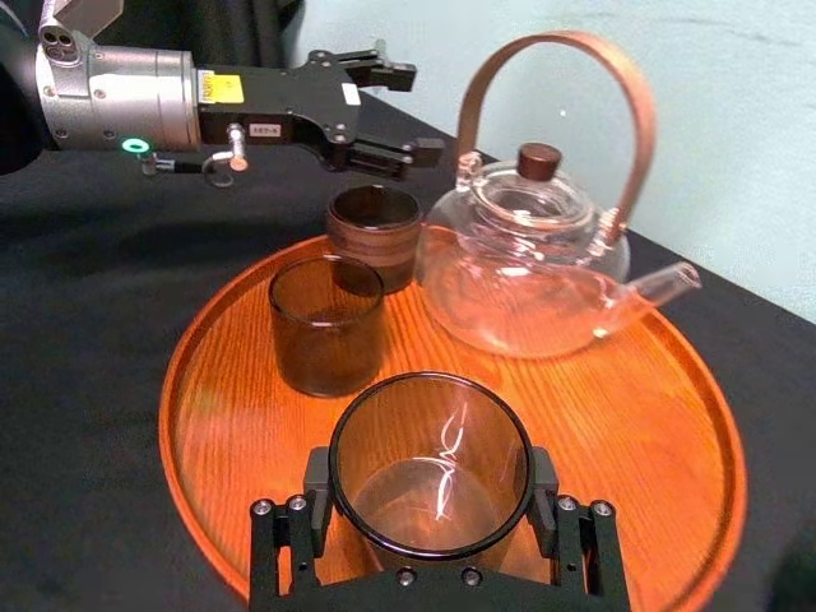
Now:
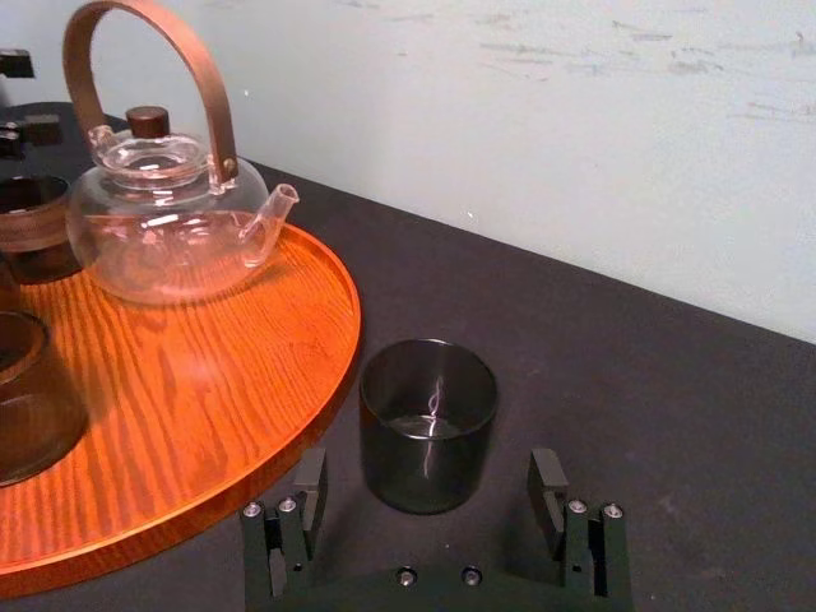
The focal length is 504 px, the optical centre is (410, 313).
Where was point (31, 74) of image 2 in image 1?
[408, 89]
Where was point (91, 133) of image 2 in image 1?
[462, 159]
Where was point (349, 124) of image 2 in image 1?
[692, 171]
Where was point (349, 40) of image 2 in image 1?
[735, 79]
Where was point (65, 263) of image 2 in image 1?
[399, 281]
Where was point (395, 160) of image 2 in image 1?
[743, 223]
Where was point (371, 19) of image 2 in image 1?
[780, 59]
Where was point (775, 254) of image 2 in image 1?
out of view
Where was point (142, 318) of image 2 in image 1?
[471, 361]
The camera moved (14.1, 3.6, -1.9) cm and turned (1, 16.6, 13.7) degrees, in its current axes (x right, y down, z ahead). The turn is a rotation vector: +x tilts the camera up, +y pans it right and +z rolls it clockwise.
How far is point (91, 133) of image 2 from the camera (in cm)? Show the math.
Match in image 1: (462, 159)
Lens distortion: small
Without the rotation = (462, 159) rotated by (-1, -16.6, -13.7) degrees = (278, 175)
Parallax in x = 278 - 91 = 187 px
Pixels from centre = 278 - 410 = -132 px
Depth = (focal length · move right - pixels from centre · move ahead) / parallax = (504 · 14.1 - (-132) · (-1.9)) / 187 = (7106.4 - 250.8) / 187 = 6855.6 / 187 = 36.7 cm
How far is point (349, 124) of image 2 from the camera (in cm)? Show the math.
Match in image 1: (692, 171)
Lens distortion: small
Without the rotation = (692, 171) rotated by (-1, -16.6, -13.7) degrees = (488, 154)
Parallax in x = 488 - 349 = 139 px
Pixels from centre = 488 - 410 = 78 px
Depth = (focal length · move right - pixels from centre · move ahead) / parallax = (504 · 14.1 - 78 · (-1.9)) / 139 = (7106.4 - (-148.2)) / 139 = 7254.6 / 139 = 52.2 cm
